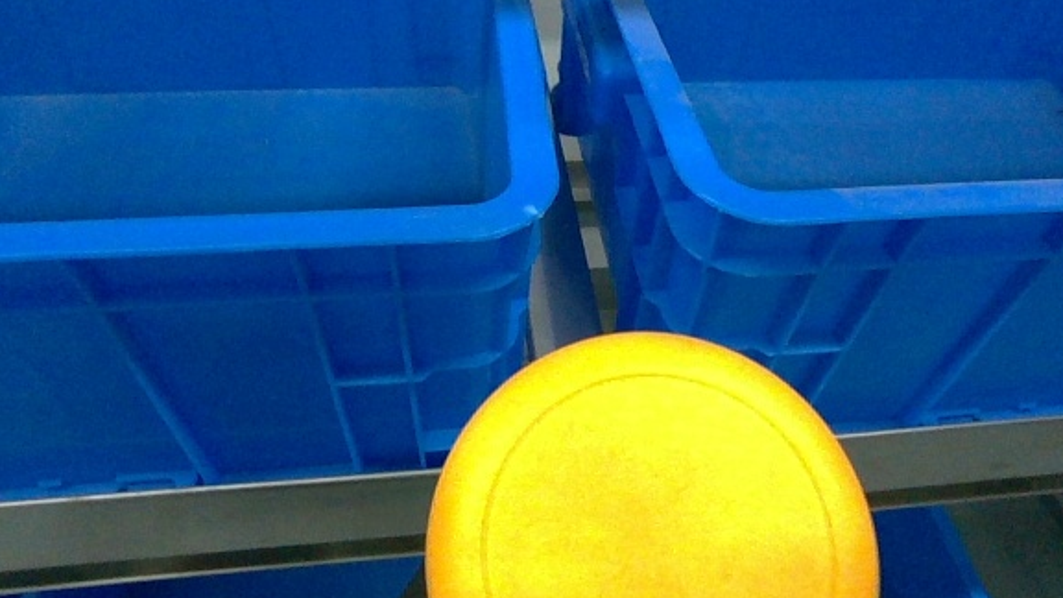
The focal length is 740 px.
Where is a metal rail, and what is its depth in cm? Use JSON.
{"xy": [181, 519], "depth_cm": 31.0}
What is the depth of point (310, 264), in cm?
21.7
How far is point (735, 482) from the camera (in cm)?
6.6
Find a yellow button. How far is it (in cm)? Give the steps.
Location: (654, 543)
Edge pixels: (427, 541), (875, 541)
Size in the image = 875 - 427 = 448 px
Actual size ~ 4.1 cm
Distance from the camera = focal length * actual size / size in the image = 740 * 4.1 / 448 = 6.8 cm
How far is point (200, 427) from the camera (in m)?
0.28
